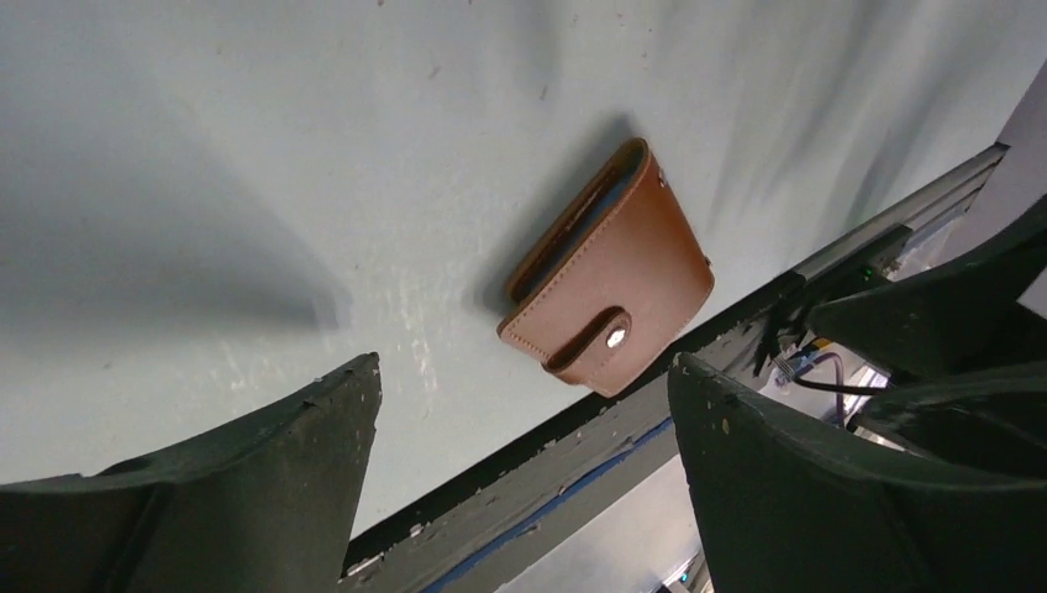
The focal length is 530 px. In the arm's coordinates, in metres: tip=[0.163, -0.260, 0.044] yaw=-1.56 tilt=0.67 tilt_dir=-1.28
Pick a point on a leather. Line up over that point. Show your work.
Leather: pixel (613, 274)
Where the gripper would land: (452, 297)
Offset right in the picture ≈ 0.059 m
Offset up in the picture ≈ -0.010 m (as if seen from straight overhead; perspective puts the point's pixel above the landing spot)
Picture right, in the arm's axes = (cos(yaw), sin(yaw)) = (cos(-1.56), sin(-1.56)) = (0.011, -1.000)
Picture up, in the arm's axes = (-sin(yaw), cos(yaw)) = (1.000, 0.011)
Move = offset right × picture right + offset up × picture up = 0.059 × (0.011, -1.000) + (-0.010) × (1.000, 0.011) = (-0.009, -0.059) m
Target = tip + move = (0.163, -0.260) + (-0.009, -0.059) = (0.154, -0.319) m
Distance to move = √((-0.009)² + (-0.059)²) = 0.060 m
Already lined up (within 0.02 m)? 0.060 ≥ 0.02, so no
